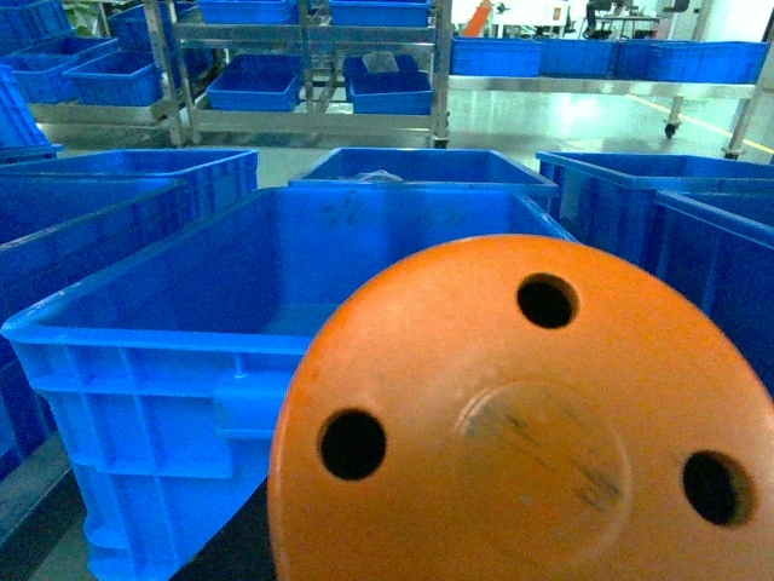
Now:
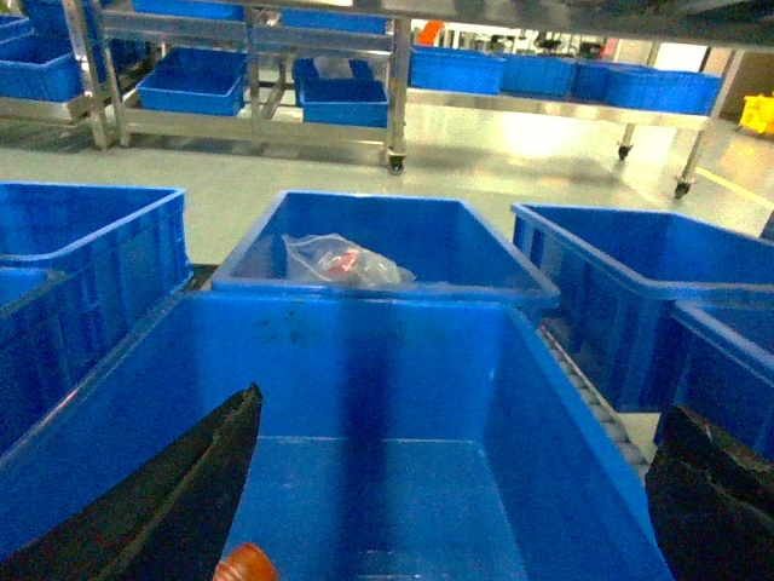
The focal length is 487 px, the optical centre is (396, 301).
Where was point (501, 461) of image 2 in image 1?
hidden
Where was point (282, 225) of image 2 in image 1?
[337, 170]
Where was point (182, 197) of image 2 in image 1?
[256, 155]
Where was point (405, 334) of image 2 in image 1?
[434, 216]
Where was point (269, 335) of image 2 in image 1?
[331, 219]
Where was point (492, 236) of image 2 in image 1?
[513, 166]
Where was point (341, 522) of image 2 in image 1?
hidden
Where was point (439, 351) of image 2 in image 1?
[461, 230]
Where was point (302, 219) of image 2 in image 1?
[355, 170]
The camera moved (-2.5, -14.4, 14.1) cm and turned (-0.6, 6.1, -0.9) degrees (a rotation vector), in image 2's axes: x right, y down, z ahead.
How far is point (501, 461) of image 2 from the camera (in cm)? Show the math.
Match in image 1: hidden, so can't triangulate
Depth by eye ≈ 44.9 cm
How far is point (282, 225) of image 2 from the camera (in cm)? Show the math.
Match in image 1: (337, 170)
Lens distortion: small
With the camera's turn undone = (337, 170) rotated by (0.6, -6.1, 0.9) degrees = (285, 161)
Parallax in y = 161 - 225 = -64 px
Pixels from centre = 161 - 301 = -140 px
Depth = (focal length × move down - pixels from centre × move ahead) / parallax = (487 × (-14.4) - (-140) × 14.1) / (-64) = (-7012.8 - (-1974)) / (-64) = -5038.8 / (-64) = 78.7 cm
